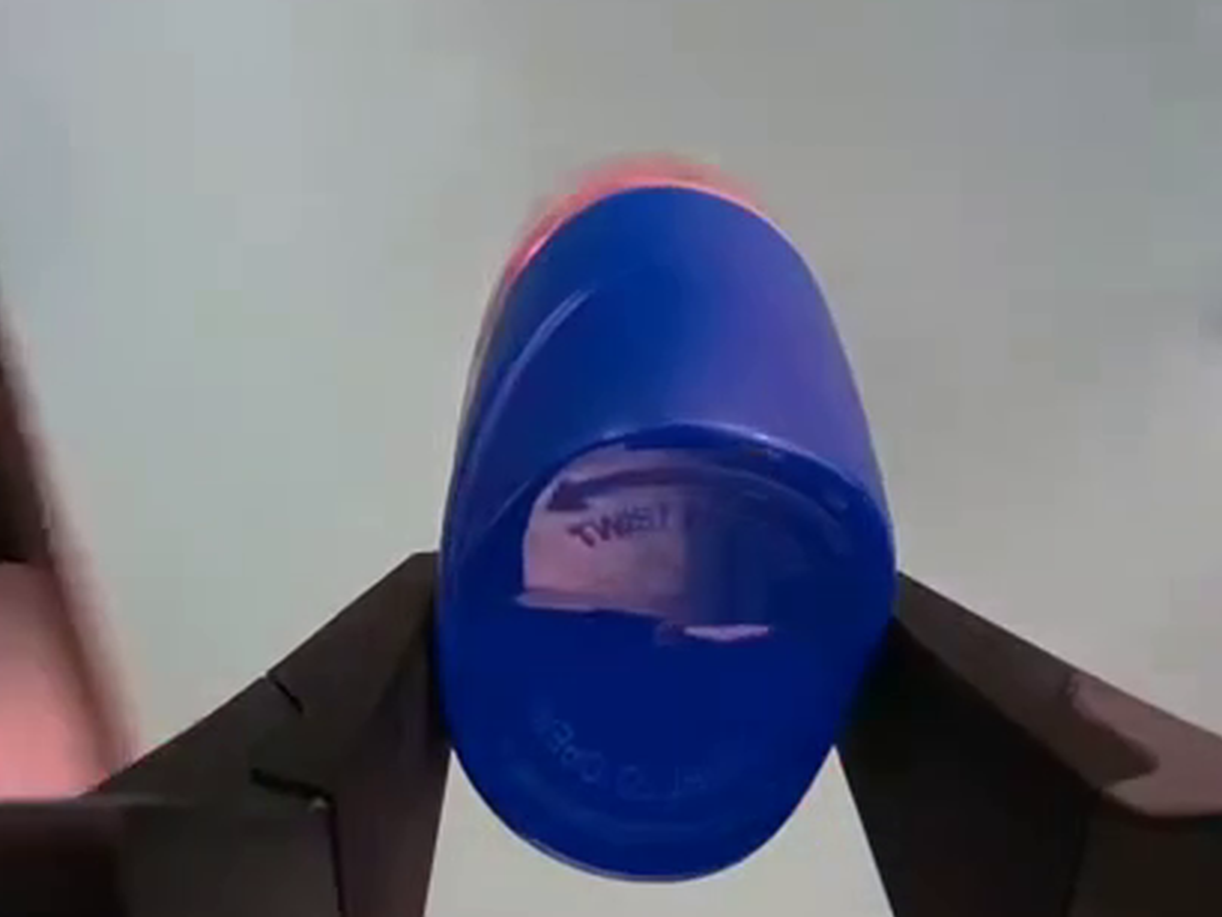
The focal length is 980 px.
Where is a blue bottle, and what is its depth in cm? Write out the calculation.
Location: (667, 563)
Edges: (453, 486), (894, 566)
Size in the image = √((894 − 453)² + (566 − 486)²) = 448 px
Actual size ≈ 3.9 cm
Depth = focal length × actual size / size in the image = 980 × 3.9 / 448 = 8.5 cm
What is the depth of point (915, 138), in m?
0.323
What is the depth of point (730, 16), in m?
0.337
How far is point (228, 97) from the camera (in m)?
0.387
